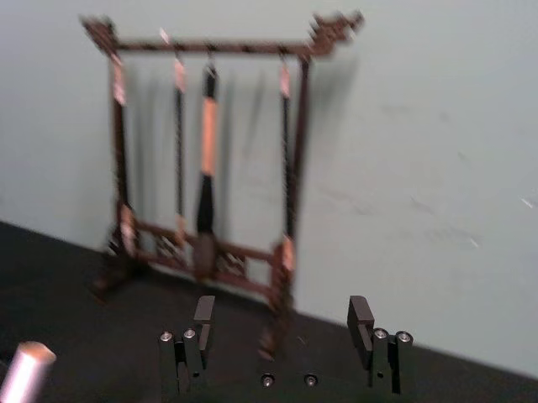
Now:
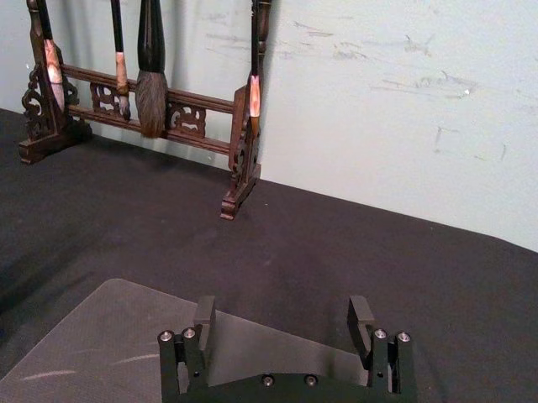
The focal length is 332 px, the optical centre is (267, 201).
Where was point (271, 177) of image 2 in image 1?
[306, 310]
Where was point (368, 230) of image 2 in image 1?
hidden
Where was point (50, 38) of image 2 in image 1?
[126, 203]
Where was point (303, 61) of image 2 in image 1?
[328, 215]
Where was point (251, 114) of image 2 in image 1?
[285, 264]
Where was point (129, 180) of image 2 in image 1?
[180, 316]
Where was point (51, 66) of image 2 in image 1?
[125, 224]
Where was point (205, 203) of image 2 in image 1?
[246, 340]
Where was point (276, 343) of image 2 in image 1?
out of view
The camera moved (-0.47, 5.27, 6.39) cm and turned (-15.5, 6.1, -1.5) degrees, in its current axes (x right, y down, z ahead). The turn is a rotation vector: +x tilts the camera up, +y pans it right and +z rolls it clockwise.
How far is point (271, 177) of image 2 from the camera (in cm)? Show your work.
Same point in image 1: (306, 310)
Lens distortion: small
With the camera's turn undone = (306, 310) rotated by (15.5, -6.1, 1.5) degrees = (268, 217)
Shift in y = 217 - 177 = 40 px
Pixels from centre = 217 - 201 = 16 px
Depth = (focal length × move down - pixels from centre × move ahead) / shift = (332 × 5.27 - 16 × 6.39) / 40 = (1749.64 - 102.24) / 40 = 1647.4 / 40 = 41.2 cm
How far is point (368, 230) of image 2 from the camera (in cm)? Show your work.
Same point in image 1: hidden, so can't triangulate
Estimated depth ≈ 34.9 cm
